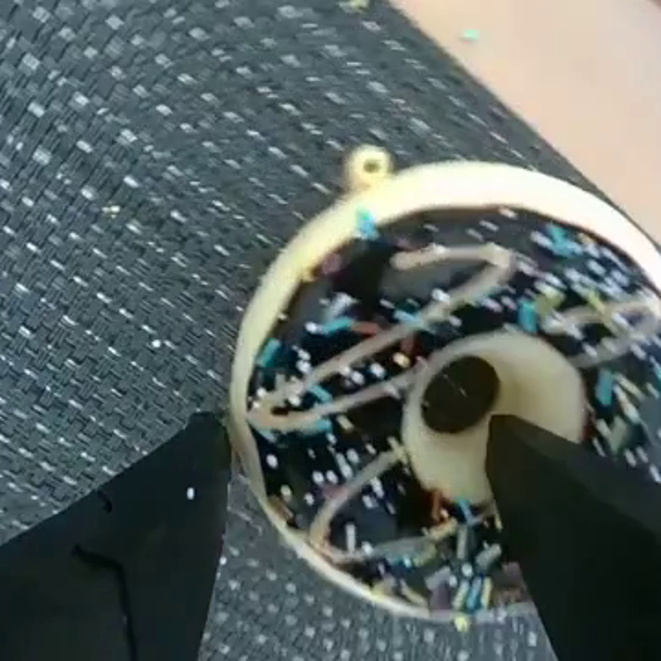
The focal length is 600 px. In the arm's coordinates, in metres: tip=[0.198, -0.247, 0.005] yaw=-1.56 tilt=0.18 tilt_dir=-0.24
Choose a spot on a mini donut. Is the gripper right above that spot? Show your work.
Mini donut: pixel (469, 300)
Spot straight below the gripper: (366, 441)
Error right in the picture ≈ 0.013 m
Error up in the picture ≈ 0.028 m
Picture right, in the arm's axes = (cos(yaw), sin(yaw)) = (cos(-1.56), sin(-1.56)) = (0.011, -1.000)
Picture up, in the arm's axes = (-sin(yaw), cos(yaw)) = (1.000, 0.011)
Move = error right × picture right + error up × picture up = 0.013 × (0.011, -1.000) + 0.028 × (1.000, 0.011) = (0.028, -0.013) m
Target = tip + move = (0.198, -0.247) + (0.028, -0.013) = (0.226, -0.260) m
Distance to move = √(0.028² + (-0.013)²) = 0.031 m
Lined up (within 0.02 m)? 0.031 ≥ 0.02, so no
